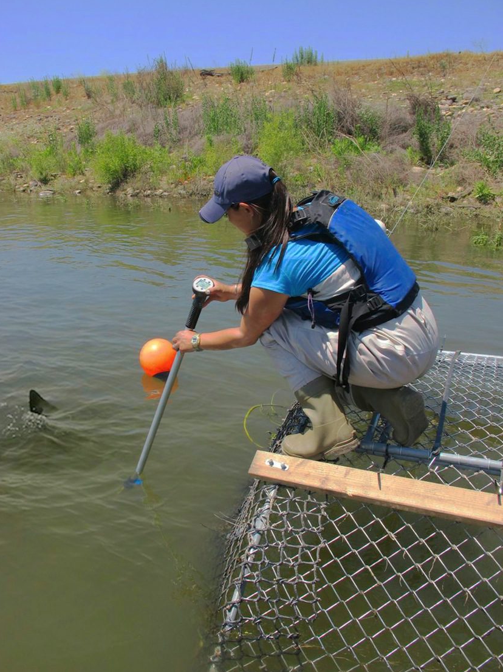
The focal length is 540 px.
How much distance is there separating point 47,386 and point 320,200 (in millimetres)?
3088

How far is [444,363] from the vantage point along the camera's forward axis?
4.36 meters

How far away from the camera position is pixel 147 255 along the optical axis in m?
9.98

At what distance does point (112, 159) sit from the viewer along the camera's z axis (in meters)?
18.5

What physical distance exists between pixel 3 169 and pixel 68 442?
73.4 feet

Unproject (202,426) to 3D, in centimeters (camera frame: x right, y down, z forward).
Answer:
(-37, 69, 416)

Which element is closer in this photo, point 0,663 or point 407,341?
point 0,663

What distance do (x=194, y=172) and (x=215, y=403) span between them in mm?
15038

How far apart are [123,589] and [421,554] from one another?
1.53m

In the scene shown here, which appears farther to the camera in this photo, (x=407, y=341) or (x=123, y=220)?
(x=123, y=220)

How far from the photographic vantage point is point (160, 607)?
2.56m

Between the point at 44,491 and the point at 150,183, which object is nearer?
the point at 44,491

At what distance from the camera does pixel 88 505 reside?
3.24 m

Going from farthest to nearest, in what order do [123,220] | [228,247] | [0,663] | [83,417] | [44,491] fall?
[123,220], [228,247], [83,417], [44,491], [0,663]

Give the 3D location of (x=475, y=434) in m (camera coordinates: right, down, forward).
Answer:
(1.63, 0.71, 3.94)

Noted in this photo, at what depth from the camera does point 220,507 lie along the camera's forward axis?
3.26 metres

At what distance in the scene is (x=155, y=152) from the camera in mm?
19484

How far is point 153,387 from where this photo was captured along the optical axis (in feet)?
15.7

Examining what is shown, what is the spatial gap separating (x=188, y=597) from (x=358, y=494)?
1005mm

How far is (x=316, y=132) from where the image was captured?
17.1 m

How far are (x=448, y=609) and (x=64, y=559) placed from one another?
191 cm

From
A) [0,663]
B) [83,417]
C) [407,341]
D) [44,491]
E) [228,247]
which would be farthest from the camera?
[228,247]

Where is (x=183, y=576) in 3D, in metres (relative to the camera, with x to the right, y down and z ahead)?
(-0.34, 1.22, 2.75)
